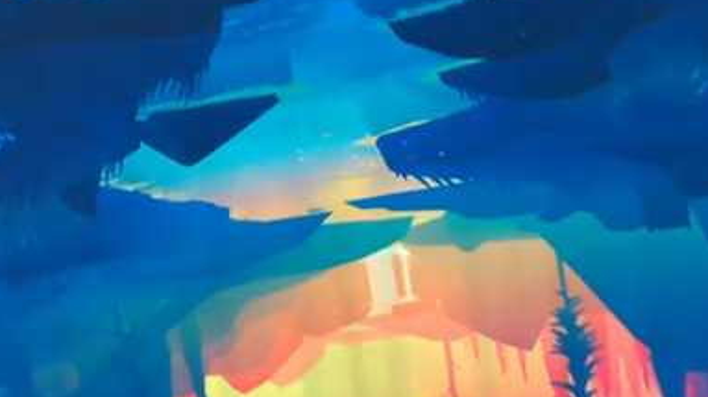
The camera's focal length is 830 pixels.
1. Along the viewing direction, how far away is the surface at <113, 196>?
I'd estimate 16.3 inches.
2. dist the surface at <12, 102> to the surface at <311, 388>?
They're about 7.8 inches apart.
3. From the camera, how far is the surface at <400, 32>?
Roughly 15.5 inches.
4. Camera-to-surface at <370, 148> range?
Roughly 15.5 inches.
5. What's the range from the camera to the surface at <311, 388>?
Roughly 15.5 inches from the viewpoint.
6. Say the depth of the surface at <518, 370>.
That's 14.9 inches.
